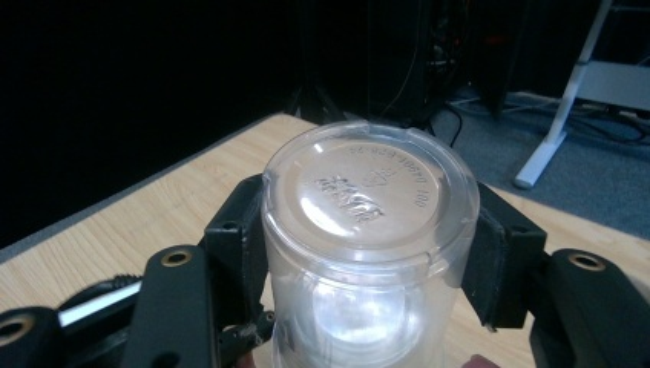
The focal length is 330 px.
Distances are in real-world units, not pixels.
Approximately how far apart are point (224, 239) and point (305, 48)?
1496 millimetres

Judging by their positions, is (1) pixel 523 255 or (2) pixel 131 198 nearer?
(1) pixel 523 255

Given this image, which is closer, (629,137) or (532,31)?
(629,137)

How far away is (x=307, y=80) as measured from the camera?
1525mm

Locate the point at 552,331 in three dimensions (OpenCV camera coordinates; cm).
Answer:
(4.4, 2.9, 6.4)

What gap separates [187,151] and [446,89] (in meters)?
1.363

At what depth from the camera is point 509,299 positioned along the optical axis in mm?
74

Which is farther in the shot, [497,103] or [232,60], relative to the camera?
[497,103]

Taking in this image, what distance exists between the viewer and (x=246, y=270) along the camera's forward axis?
0.072 meters

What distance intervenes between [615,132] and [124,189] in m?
2.143

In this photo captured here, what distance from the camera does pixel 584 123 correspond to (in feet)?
5.489

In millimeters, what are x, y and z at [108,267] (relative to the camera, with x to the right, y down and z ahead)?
(-246, 96, 376)

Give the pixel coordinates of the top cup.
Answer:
(368,207)

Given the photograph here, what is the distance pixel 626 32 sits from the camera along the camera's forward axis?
147.4cm

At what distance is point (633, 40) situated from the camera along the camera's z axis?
1469mm

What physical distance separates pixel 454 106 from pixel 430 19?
2.169 feet

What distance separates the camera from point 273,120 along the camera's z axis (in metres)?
0.631

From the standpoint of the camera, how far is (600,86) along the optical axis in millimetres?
1307
